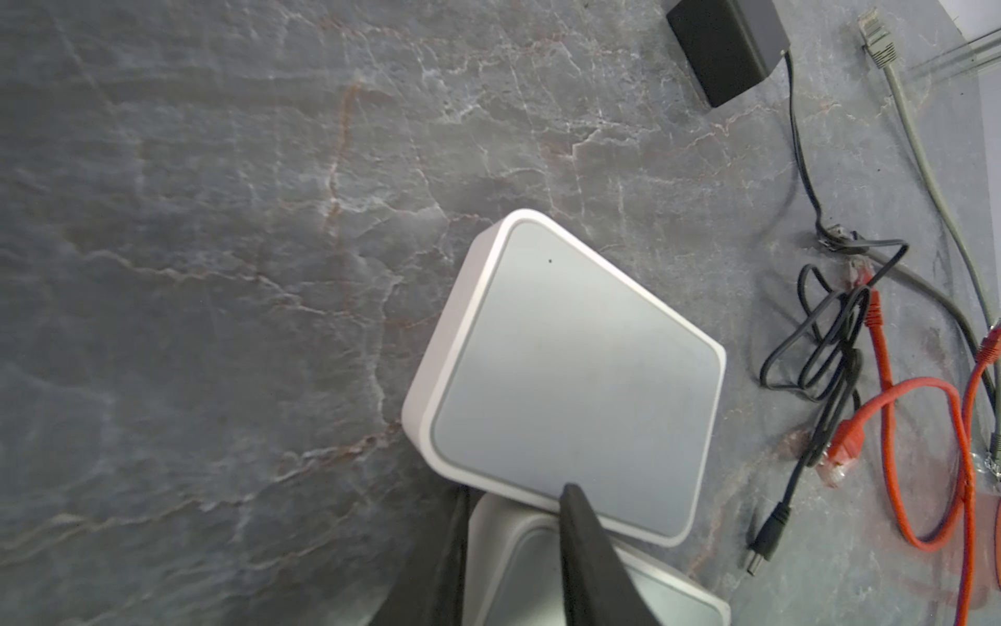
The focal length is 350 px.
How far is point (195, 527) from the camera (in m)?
0.079
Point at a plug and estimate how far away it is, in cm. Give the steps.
Location: (766, 542)
Edge pixels: (747, 572), (789, 506)
Span in pixels = sqrt((789 - 747)^2 + (572 - 506)^2) = 78 px
Physical span: about 3.6 cm
Depth = focal length * physical span / span in pixels = 350 * 3.6 / 78 = 16.2 cm
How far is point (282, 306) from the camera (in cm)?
8.9
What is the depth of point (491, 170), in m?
0.119
